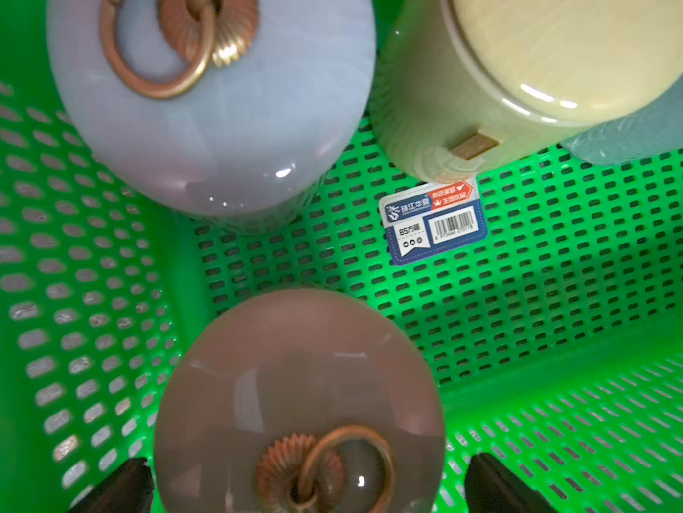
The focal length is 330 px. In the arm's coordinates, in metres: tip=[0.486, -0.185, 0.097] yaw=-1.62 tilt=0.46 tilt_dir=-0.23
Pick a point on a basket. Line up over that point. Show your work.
Basket: pixel (594, 329)
Spot straight below the gripper: (308, 472)
Error right in the picture ≈ 0.172 m
Error up in the picture ≈ 0.023 m
Picture right, in the arm's axes = (cos(yaw), sin(yaw)) = (cos(-1.62), sin(-1.62)) = (-0.049, -0.999)
Picture up, in the arm's axes = (-sin(yaw), cos(yaw)) = (0.999, -0.049)
Move = error right × picture right + error up × picture up = 0.172 × (-0.049, -0.999) + 0.023 × (0.999, -0.049) = (0.015, -0.173) m
Target = tip + move = (0.486, -0.185) + (0.015, -0.173) = (0.501, -0.358) m
Distance to move = √(0.015² + (-0.173)²) = 0.174 m
Lined up to begin with (within 0.02 m)? 0.174 ≥ 0.02, so no
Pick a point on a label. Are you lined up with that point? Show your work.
Label: pixel (431, 216)
Spot straight below the gripper: (308, 472)
Error right in the picture ≈ 0.072 m
Error up in the picture ≈ 0.083 m
Picture right, in the arm's axes = (cos(yaw), sin(yaw)) = (cos(-1.62), sin(-1.62)) = (-0.049, -0.999)
Picture up, in the arm's axes = (-sin(yaw), cos(yaw)) = (0.999, -0.049)
Move = error right × picture right + error up × picture up = 0.072 × (-0.049, -0.999) + 0.083 × (0.999, -0.049) = (0.079, -0.076) m
Target = tip + move = (0.486, -0.185) + (0.079, -0.076) = (0.565, -0.261) m
Distance to move = √(0.079² + (-0.076)²) = 0.110 m
Lined up (within 0.02 m)? 0.110 ≥ 0.02, so no
